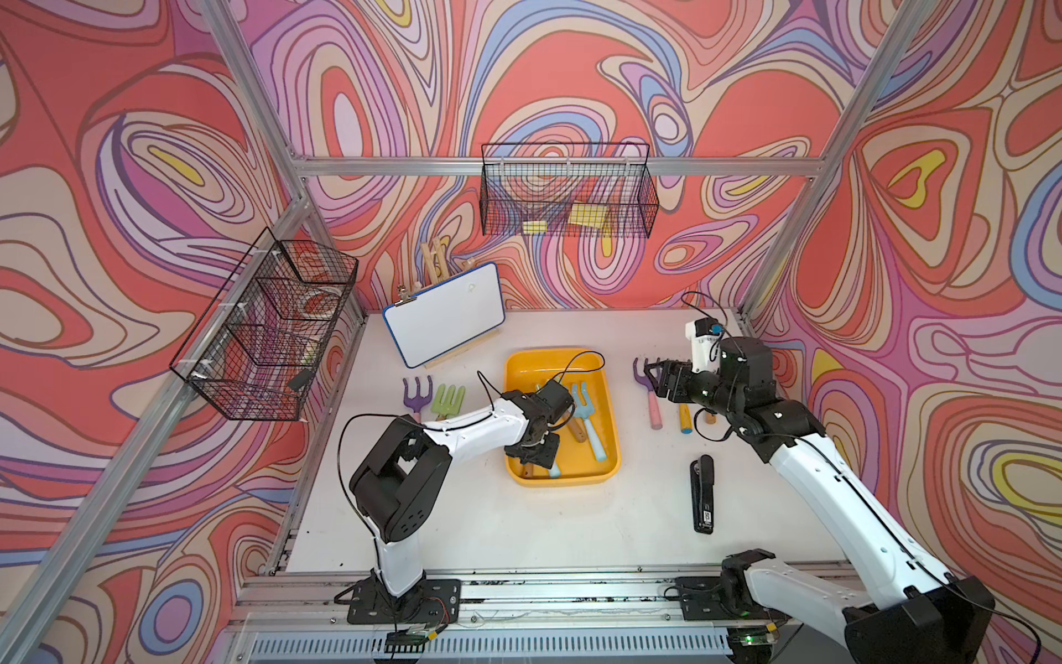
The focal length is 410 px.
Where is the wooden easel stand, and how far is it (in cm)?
(435, 255), 92.3 cm
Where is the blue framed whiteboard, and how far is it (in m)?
(418, 325), 0.928 m
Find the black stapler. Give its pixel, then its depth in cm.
(702, 468), 86.6 cm
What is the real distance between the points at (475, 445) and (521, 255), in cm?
69.5
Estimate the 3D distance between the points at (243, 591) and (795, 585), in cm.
94.8
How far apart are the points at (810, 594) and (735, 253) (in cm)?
85.6
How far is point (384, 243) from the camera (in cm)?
108.5
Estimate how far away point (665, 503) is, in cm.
86.7
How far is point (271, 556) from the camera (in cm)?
85.2
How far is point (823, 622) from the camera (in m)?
0.504
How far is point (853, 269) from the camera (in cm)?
84.3
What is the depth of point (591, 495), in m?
0.877
